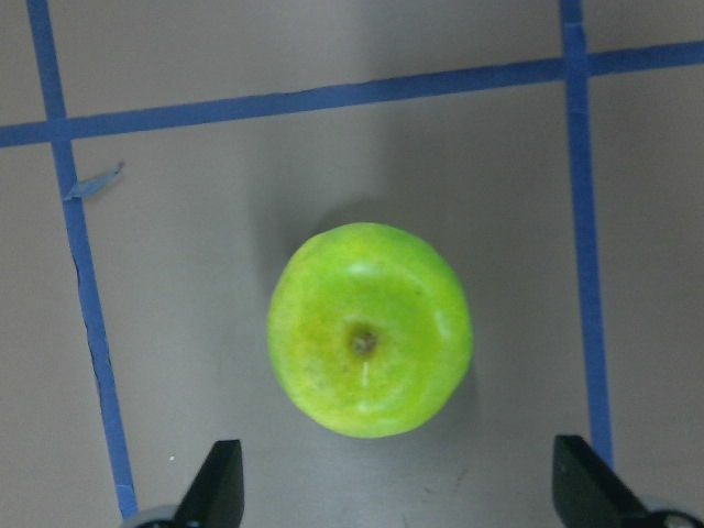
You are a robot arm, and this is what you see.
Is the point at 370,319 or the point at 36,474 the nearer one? Pretty sure it's the point at 370,319.
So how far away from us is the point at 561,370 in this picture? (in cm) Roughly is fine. 22 centimetres, roughly.
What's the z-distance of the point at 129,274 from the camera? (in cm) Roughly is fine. 22 centimetres, roughly.
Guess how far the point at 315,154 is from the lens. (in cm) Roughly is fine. The depth is 21 centimetres.
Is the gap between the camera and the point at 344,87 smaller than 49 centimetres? yep
